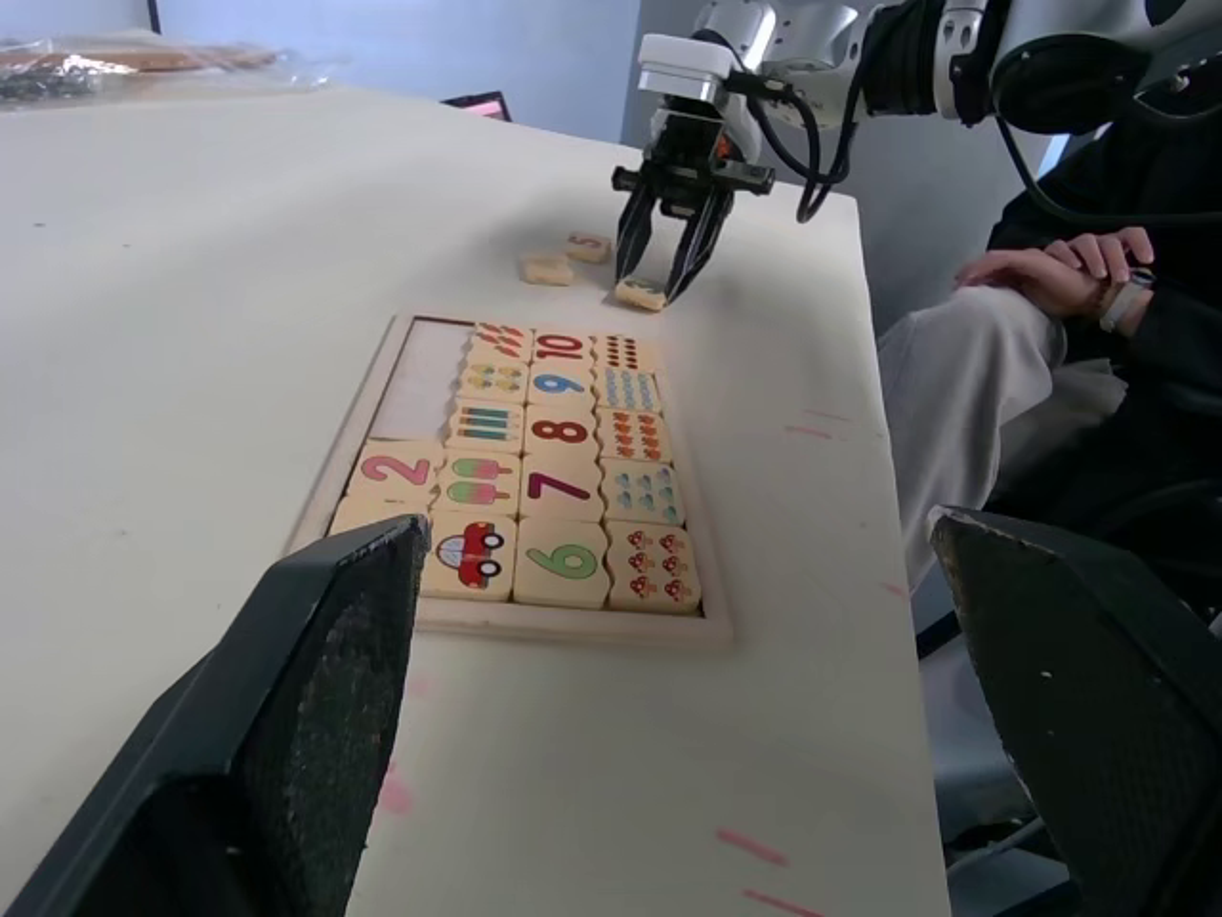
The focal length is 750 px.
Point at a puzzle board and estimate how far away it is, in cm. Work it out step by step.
Pixel: (537, 444)
Edge pixels: (326, 466), (699, 495)
Size in pixels = sqrt((699 - 326)^2 + (495 - 466)^2) = 374 px
Real size: about 12.9 cm
Distance = focal length * real size / size in pixels = 750 * 12.9 / 374 = 25.9 cm
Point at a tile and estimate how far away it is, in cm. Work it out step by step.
Pixel: (562, 553)
Edge pixels: (518, 559), (601, 566)
Size in pixels = sqrt((601 - 518)^2 + (566 - 559)^2) = 83 px
Real size: about 2.5 cm
Distance = focal length * real size / size in pixels = 750 * 2.5 / 83 = 22.6 cm
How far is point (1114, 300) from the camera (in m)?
0.830
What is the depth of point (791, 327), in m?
0.427
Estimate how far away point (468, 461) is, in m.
0.260
